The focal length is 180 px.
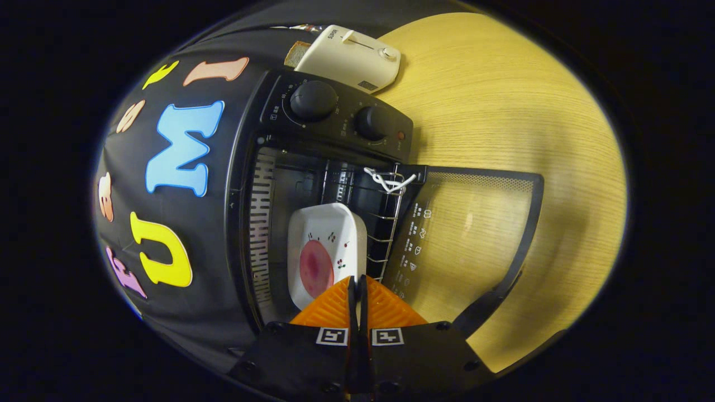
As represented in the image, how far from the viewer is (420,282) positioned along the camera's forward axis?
183mm

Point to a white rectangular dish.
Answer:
[329, 231]

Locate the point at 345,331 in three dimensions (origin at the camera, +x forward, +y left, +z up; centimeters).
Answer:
(6.0, 0.8, -6.6)

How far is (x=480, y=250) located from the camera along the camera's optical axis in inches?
5.33

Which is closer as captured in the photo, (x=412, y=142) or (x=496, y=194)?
(x=496, y=194)

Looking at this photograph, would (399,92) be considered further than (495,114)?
Yes

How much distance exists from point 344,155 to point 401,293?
19.9cm

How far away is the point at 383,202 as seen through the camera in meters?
0.179

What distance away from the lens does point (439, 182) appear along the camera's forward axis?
0.581 ft

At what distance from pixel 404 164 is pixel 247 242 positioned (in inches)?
6.59

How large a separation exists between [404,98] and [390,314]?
0.288 meters

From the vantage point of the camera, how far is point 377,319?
79 mm

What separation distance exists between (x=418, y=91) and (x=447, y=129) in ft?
0.310

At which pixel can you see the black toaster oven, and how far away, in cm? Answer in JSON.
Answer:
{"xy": [335, 120], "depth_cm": 13.8}

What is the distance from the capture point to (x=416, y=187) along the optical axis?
0.166m

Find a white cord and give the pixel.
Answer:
(388, 180)

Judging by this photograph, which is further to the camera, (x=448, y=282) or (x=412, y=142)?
(x=412, y=142)

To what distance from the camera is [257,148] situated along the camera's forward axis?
0.381ft

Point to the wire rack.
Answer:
(386, 223)

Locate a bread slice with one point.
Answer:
[296, 53]

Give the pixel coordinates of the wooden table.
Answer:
(503, 100)

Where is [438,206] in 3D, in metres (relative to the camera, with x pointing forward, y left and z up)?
(0.178, -0.080, -0.003)

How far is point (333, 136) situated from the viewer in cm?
14.1
